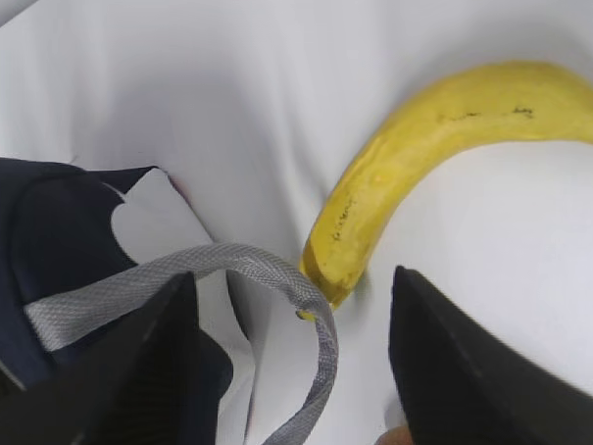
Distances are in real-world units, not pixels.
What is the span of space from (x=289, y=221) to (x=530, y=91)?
0.165 m

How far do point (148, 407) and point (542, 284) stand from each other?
0.213m

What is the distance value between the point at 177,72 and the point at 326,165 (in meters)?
0.148

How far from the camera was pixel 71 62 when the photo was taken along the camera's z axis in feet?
1.406

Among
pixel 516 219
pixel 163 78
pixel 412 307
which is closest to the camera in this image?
pixel 412 307

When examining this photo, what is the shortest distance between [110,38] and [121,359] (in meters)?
0.383

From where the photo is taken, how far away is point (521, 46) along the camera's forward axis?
229mm

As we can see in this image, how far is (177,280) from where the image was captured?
0.363 feet

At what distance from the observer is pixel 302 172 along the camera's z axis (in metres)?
0.308

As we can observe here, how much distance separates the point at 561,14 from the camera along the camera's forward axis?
0.218 meters

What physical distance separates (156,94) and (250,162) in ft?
0.353

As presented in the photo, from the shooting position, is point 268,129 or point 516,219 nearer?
point 516,219

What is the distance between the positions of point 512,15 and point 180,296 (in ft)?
0.700

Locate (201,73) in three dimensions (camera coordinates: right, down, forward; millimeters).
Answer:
(-69, -109, 348)

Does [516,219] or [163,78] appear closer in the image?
[516,219]

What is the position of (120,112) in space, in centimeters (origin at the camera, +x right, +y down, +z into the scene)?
(-14.7, -9.2, 40.0)

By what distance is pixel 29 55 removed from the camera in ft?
1.515

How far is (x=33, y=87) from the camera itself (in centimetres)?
46.4

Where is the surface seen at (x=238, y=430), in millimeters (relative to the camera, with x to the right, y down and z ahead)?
(-41, 148, 350)

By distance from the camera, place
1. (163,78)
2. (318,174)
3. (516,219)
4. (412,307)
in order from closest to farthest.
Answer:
(412,307) → (516,219) → (318,174) → (163,78)

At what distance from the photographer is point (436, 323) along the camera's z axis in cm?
9.2

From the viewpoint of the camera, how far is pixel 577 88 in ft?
0.648

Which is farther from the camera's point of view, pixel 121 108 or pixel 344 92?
pixel 121 108
